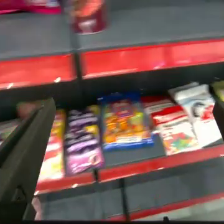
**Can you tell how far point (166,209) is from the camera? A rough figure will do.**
94 centimetres

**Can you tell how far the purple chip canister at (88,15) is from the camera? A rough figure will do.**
33 centimetres

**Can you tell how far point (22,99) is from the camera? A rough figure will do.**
74 centimetres

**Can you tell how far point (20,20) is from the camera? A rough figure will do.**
40 centimetres

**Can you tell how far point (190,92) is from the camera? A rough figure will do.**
76 centimetres

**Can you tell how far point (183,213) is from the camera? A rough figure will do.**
96 centimetres

